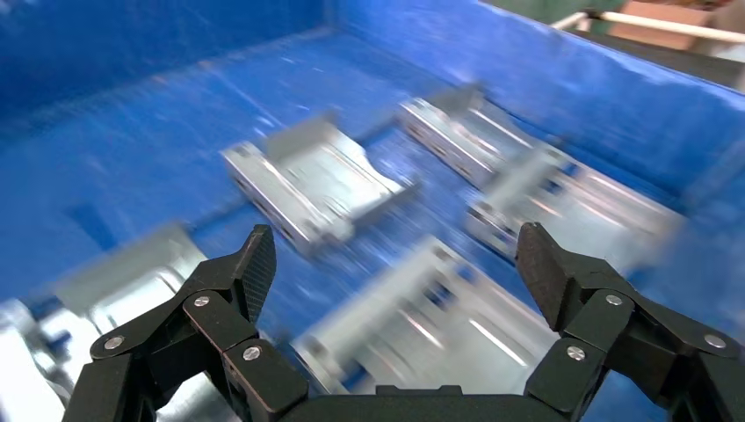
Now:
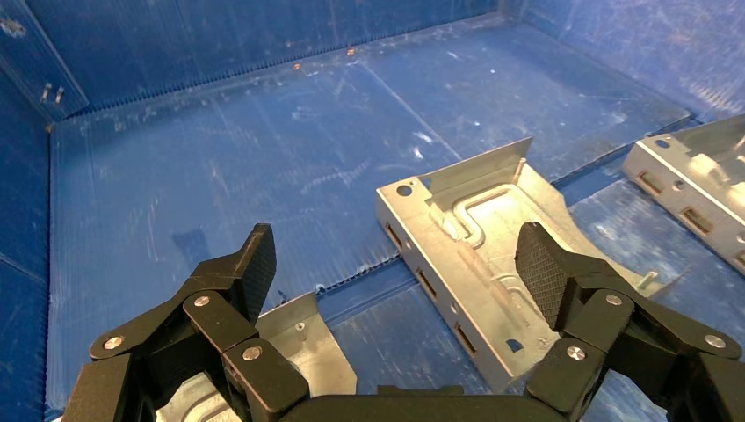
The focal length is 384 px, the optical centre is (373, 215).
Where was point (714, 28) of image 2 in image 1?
[450, 30]
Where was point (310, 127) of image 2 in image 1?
[173, 123]
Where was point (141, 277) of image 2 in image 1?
[42, 239]
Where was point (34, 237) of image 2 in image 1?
out of view
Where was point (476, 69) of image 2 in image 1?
[306, 69]
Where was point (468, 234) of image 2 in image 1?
[292, 175]
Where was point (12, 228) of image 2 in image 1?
out of view
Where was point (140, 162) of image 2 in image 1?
[22, 164]
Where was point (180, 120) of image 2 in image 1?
[55, 130]
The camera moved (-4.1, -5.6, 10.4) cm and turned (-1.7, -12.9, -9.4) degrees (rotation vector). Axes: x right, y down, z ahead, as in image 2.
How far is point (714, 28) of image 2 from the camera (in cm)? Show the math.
In image 1: (450, 30)
Lens distortion: small
With the camera's turn undone = (450, 30) rotated by (1.7, 12.9, 9.4) degrees = (582, 23)
Parallax in x = 582 - 714 = -132 px
Pixels from centre = 582 - 373 = 209 px
Depth = (focal length * move right - pixels from centre * move ahead) / parallax = (384 * (-4.1) - 209 * 10.4) / (-132) = (-1574.4 - 2173.6) / (-132) = -3748 / (-132) = 28.4 cm
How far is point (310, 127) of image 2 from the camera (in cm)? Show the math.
In image 1: (173, 123)
Lens distortion: small
With the camera's turn undone = (173, 123) rotated by (1.7, 12.9, 9.4) degrees = (288, 96)
Parallax in y = 96 - 127 = -31 px
Pixels from centre = 96 - 215 = -119 px
Depth = (focal length * move down - pixels from centre * move ahead) / parallax = (384 * (-5.6) - (-119) * 10.4) / (-31) = (-2150.4 - (-1237.6)) / (-31) = -912.8 / (-31) = 29.4 cm
